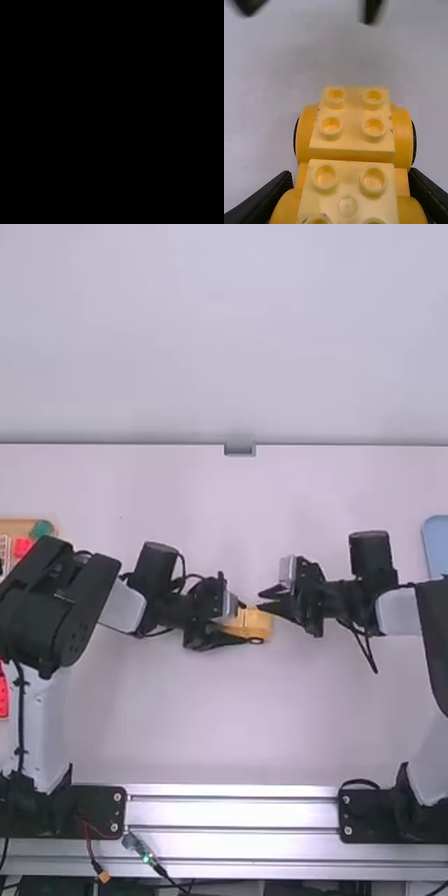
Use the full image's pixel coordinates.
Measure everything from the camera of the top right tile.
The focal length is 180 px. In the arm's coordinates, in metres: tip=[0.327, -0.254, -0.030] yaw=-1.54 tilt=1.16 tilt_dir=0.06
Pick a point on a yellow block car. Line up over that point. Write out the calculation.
Yellow block car: at (353, 155)
Spot straight below the gripper: (348, 179)
Error right in the image ≈ 0.004 m
Error up in the image ≈ -0.002 m
Image right, in the arm's axes = (cos(yaw), sin(yaw)) = (cos(-1.54), sin(-1.54)) = (0.031, -1.000)
Image up, in the arm's axes = (-sin(yaw), cos(yaw)) = (1.000, 0.031)
Move = error right * image right + error up * image up = 0.004 * (0.031, -1.000) + (-0.002) * (1.000, 0.031) = (-0.002, -0.004) m
New position = tip + move = (0.327, -0.254) + (-0.002, -0.004) = (0.325, -0.258) m
Length of the move = sqrt((-0.002)^2 + (-0.004)^2) = 0.004 m
Already lined up (within 0.02 m)? 0.004 < 0.02, so yes
